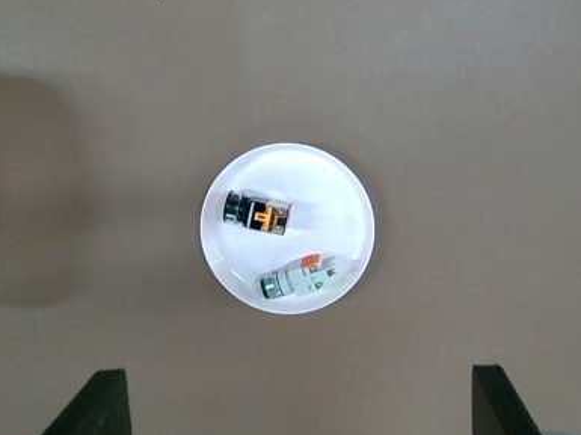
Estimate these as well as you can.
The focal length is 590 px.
The white round plate is approximately 18.4 centimeters in width.
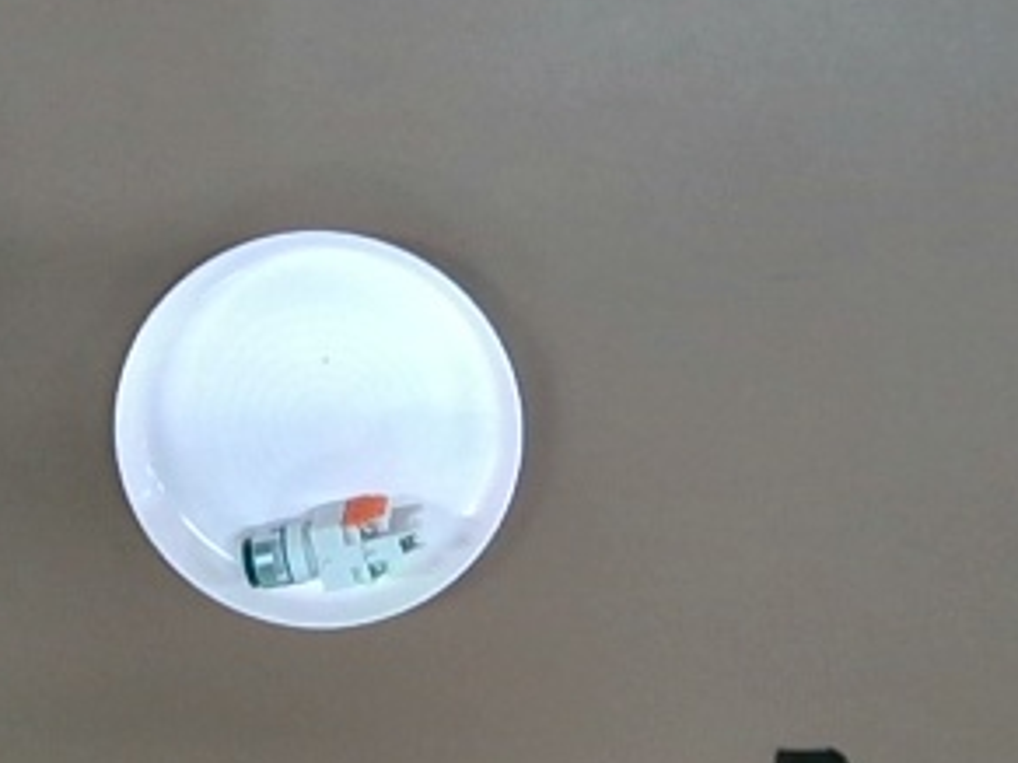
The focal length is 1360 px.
The plate at 313,369 is approximately 18.4 centimeters in width.
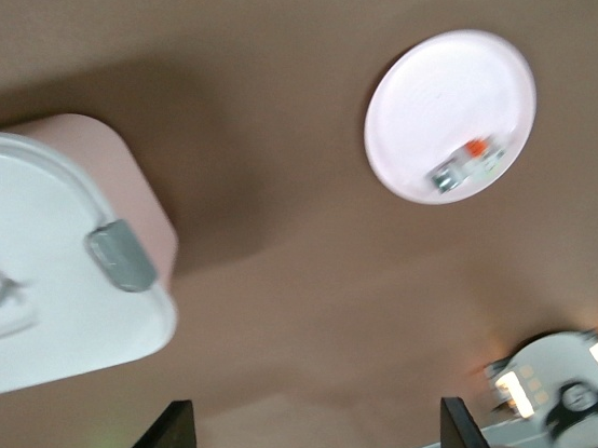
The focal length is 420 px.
The grey latch at 113,244 is approximately 3.5 centimeters in width.
